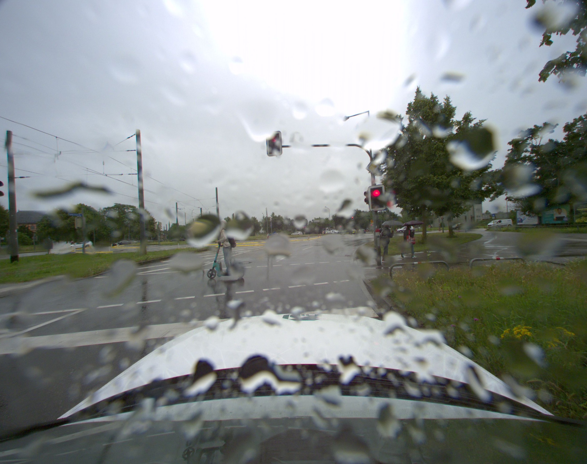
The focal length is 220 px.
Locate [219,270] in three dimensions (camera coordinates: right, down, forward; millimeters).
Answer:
(-2537, 1285, 7124)

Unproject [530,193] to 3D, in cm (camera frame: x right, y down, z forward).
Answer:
(3628, -579, 3423)

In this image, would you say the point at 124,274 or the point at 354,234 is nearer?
the point at 124,274

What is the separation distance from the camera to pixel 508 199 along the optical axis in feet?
119

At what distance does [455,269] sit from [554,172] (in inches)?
1739

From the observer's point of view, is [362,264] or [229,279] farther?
[362,264]

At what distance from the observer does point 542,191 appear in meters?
33.1

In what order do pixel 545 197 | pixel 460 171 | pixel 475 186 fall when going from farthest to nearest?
pixel 545 197 > pixel 475 186 > pixel 460 171

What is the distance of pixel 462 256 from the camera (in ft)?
31.4

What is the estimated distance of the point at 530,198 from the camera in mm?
34079

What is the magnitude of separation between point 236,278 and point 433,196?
16.9 metres

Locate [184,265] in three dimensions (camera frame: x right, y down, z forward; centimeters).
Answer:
(-521, 158, 1007)

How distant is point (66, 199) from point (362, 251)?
75.0 m

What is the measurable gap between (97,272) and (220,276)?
209 inches

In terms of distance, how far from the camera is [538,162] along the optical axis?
112ft

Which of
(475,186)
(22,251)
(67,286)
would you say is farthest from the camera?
(22,251)

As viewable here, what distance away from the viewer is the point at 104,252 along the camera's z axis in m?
22.2

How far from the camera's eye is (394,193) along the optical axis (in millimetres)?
17066

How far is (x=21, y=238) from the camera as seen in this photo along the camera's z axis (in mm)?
71168

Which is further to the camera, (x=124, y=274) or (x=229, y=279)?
(x=124, y=274)

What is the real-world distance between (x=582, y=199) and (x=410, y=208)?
2606 cm

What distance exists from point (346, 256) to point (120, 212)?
89.5 metres

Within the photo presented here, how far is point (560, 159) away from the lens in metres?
32.2
